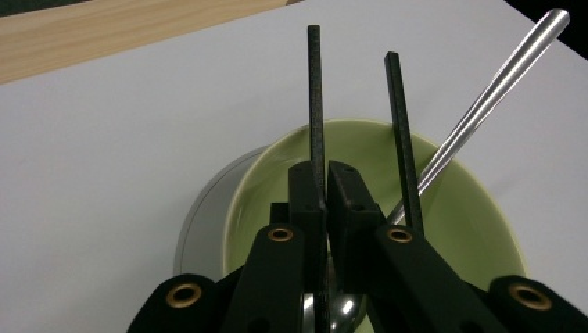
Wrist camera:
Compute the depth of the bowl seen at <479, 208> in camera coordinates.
139 mm, roughly.

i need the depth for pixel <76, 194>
170 mm.

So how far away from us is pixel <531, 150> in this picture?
About 254 mm from the camera.

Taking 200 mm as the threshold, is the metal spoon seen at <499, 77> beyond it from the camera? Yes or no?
No

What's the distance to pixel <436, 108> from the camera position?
Looks like 256 mm.

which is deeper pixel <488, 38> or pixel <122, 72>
Pixel <488, 38> is further.

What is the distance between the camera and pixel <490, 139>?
Pixel <490, 139> sits about 252 mm away.

